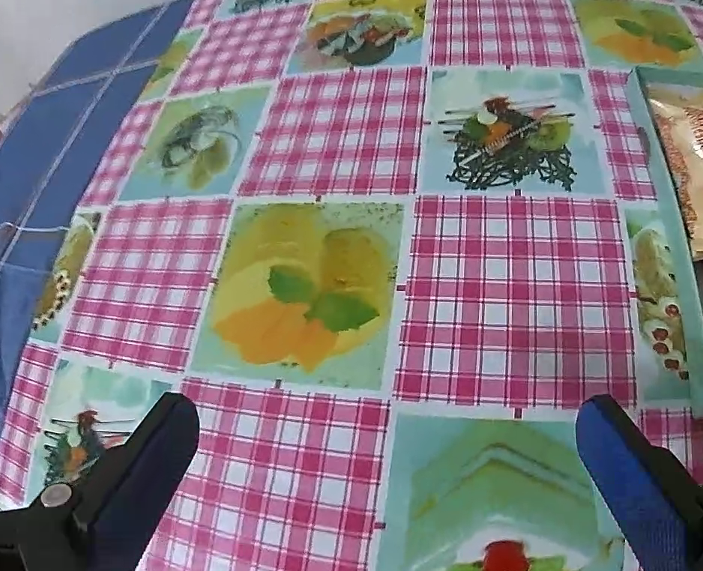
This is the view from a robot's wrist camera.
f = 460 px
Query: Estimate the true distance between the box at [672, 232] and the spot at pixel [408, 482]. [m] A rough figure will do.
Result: About 0.19 m.
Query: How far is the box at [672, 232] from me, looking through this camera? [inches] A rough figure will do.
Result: Roughly 8 in.
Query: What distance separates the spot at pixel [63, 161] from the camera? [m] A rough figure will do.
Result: 0.39 m.
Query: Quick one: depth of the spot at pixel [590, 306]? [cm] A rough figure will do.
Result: I'd say 21 cm.
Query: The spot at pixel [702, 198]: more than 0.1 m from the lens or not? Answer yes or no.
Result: yes
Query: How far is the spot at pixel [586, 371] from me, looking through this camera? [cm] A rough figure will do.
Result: Its depth is about 20 cm.
